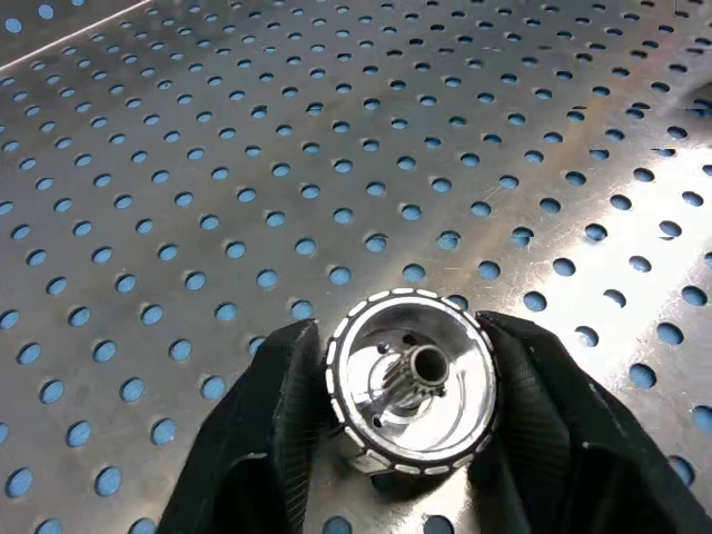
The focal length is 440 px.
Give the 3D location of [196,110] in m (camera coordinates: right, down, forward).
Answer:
(-0.066, -0.067, 0.181)

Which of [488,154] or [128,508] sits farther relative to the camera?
[488,154]

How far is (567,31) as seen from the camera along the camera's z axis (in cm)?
20.0

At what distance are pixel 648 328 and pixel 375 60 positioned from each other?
150mm

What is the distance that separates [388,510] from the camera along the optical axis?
3.68 inches

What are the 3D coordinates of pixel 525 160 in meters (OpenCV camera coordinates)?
(0.061, -0.040, 0.156)

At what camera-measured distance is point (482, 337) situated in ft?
0.313

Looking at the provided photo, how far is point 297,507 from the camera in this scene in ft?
0.265

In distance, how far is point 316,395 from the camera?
10.3 cm

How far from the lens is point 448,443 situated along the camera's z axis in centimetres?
8.6

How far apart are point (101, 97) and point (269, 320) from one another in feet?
0.460

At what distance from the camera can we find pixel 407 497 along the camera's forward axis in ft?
0.310

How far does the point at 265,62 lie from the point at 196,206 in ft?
0.281

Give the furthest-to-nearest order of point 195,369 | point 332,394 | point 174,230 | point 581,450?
point 174,230 > point 195,369 > point 332,394 > point 581,450

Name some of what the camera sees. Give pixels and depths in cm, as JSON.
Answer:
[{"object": "metal roller", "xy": [408, 384], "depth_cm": 8.6}]

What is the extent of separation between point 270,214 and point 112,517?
0.095 metres

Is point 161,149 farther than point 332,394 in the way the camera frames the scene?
Yes

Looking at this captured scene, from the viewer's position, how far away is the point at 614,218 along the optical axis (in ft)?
0.460
